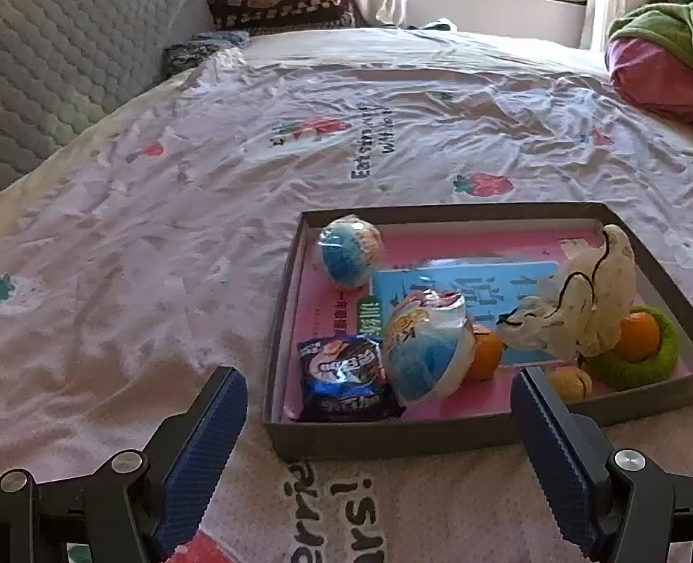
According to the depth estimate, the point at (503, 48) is 1.2 m from the camera.
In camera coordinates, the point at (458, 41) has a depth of 1.3 m.
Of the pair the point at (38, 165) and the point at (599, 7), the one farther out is the point at (599, 7).
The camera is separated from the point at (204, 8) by 1.5 m.
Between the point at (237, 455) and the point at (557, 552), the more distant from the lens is the point at (237, 455).
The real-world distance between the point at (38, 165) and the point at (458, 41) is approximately 1.3 m.
